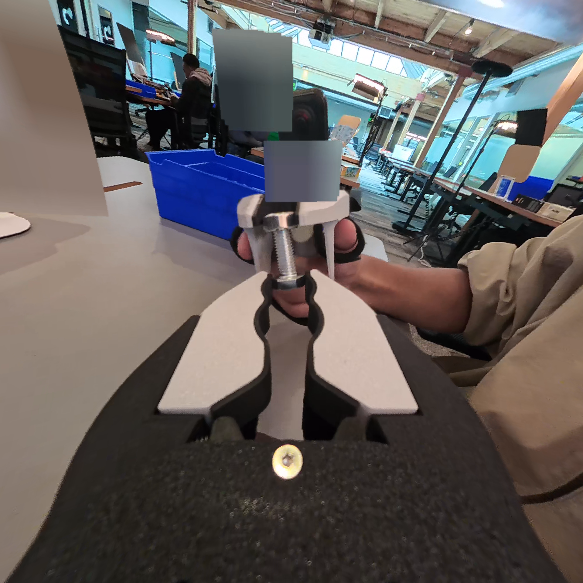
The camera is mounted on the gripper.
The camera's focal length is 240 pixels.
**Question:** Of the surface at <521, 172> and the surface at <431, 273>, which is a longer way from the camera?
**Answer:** the surface at <521, 172>

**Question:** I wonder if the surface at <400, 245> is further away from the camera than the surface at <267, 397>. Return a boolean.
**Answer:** true

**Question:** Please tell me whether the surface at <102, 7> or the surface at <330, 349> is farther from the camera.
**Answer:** the surface at <102, 7>

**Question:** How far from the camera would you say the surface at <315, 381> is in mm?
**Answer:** approximately 70 mm

